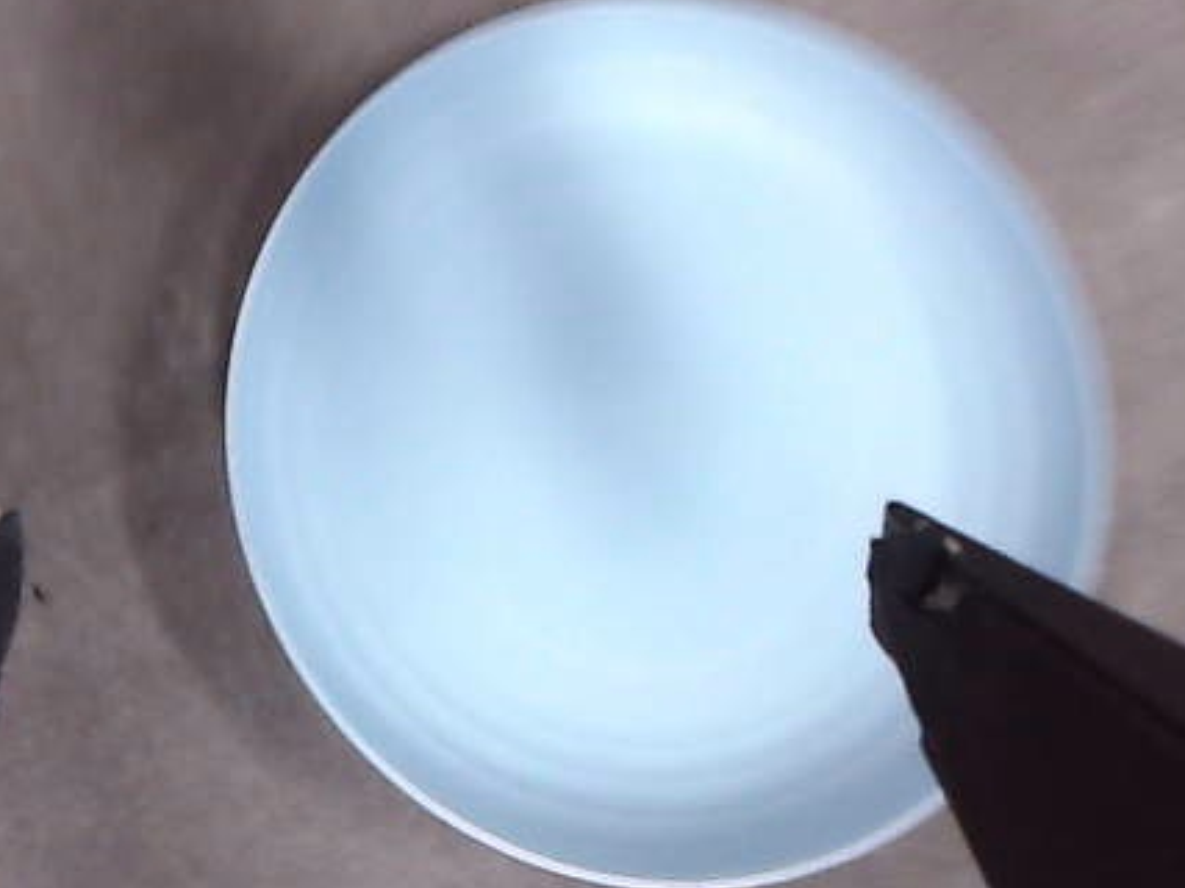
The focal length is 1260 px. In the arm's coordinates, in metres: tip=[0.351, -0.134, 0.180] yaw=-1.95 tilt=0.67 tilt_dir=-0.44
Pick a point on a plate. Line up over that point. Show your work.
Plate: at (667, 431)
Spot straight below the gripper: (418, 635)
Error right in the picture: about 0.062 m
Error up in the picture: about 0.048 m
Picture right, in the arm's axes = (cos(yaw), sin(yaw)) = (cos(-1.95), sin(-1.95)) = (-0.370, -0.929)
Picture up, in the arm's axes = (-sin(yaw), cos(yaw)) = (0.929, -0.370)
Move = error right * picture right + error up * picture up = 0.062 * (-0.370, -0.929) + 0.048 * (0.929, -0.370) = (0.022, -0.075) m
Goal = tip + move = (0.351, -0.134) + (0.022, -0.075) = (0.373, -0.209) m
Length of the move = sqrt(0.022^2 + (-0.075)^2) = 0.078 m
Lined up before moving (within 0.02 m)? 0.078 >= 0.02, so no
